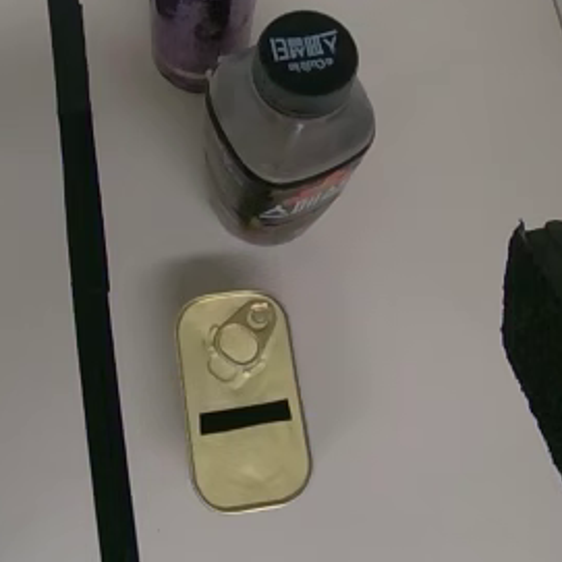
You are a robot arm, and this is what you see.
Input: How wide must the gripper open to fit around the gold SPAM tin seen at (245, 403)?
A) 0.109 m
B) 0.026 m
C) 0.053 m
D) 0.013 m
Output: C
Input: The gold SPAM tin seen at (245, 403) — how long is it?
A) 0.052 m
B) 0.027 m
C) 0.100 m
Output: C
Input: From the camera, how far is the gold SPAM tin seen at (245, 403)?
A) 0.383 m
B) 0.259 m
C) 0.566 m
D) 0.838 m
Output: A
Input: distance from camera to the bottle seen at (289, 133)?
A) 1.401 m
B) 0.331 m
C) 0.536 m
D) 0.866 m
Output: B
